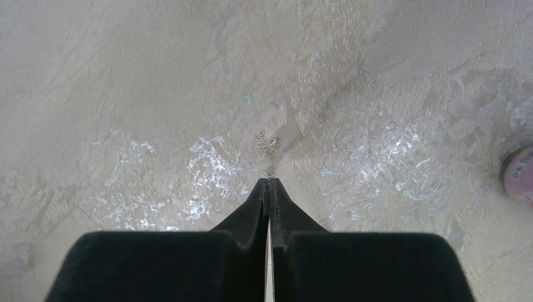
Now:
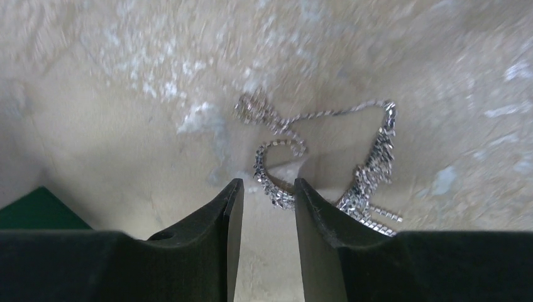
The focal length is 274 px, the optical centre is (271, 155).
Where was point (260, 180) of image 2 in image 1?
hidden
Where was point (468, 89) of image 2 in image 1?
[309, 185]
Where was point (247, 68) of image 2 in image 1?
[191, 200]
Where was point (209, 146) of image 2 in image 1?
hidden
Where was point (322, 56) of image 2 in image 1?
[230, 185]
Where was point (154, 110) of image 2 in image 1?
hidden
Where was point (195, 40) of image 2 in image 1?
[156, 191]
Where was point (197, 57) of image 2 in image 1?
[159, 200]
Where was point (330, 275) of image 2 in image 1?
on the gripper
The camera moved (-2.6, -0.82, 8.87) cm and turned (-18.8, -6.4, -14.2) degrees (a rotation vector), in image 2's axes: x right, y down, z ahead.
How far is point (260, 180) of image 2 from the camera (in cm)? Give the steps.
Match in image 1: hidden, so can't triangulate
Depth by eye ≈ 15.9 cm
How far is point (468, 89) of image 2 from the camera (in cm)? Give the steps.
Match in image 1: (309, 185)
Lens distortion: small
Without the rotation = (309, 185) rotated by (18.8, 6.4, 14.2) degrees = (344, 107)
Disparity in x = 344 − 468 = -124 px
Pixels from centre = 344 − 271 = 73 px
Depth = (focal length × move right − pixels from centre × move ahead) / disparity = (274 × (-2.6) − 73 × 8.87) / (-124) = (-712.4 − 647.51) / (-124) = -1359.91 / (-124) = 11.0 cm
